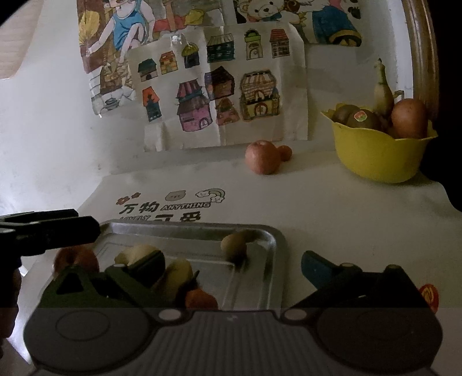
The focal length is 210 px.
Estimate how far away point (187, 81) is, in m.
0.391
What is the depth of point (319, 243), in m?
0.231
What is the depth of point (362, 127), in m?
0.243
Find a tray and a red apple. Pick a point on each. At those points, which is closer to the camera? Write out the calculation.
Tray: pixel (252, 285), depth ≈ 20.3 cm
Red apple: pixel (262, 154), depth ≈ 36.5 cm
Depths: 20.3 < 36.5
Answer: tray
